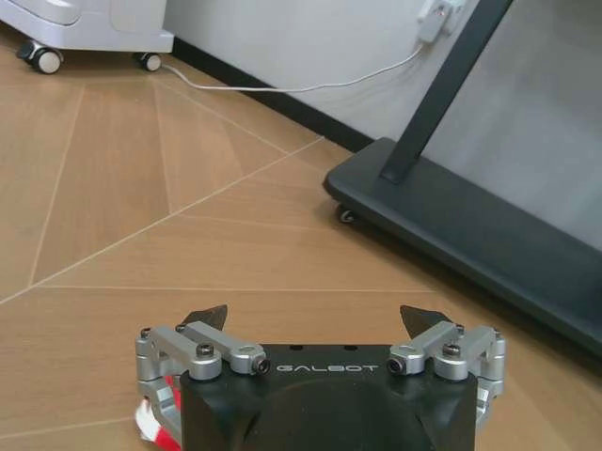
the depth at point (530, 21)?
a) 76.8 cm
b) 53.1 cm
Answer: a) 76.8 cm
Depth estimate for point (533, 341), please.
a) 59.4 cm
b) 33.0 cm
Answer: a) 59.4 cm
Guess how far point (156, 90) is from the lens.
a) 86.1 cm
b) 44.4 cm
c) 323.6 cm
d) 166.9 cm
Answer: a) 86.1 cm
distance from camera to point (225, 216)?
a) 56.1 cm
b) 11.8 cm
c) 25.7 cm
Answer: a) 56.1 cm
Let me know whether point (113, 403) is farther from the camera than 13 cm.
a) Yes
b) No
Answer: a) Yes
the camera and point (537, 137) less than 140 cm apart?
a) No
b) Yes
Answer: b) Yes
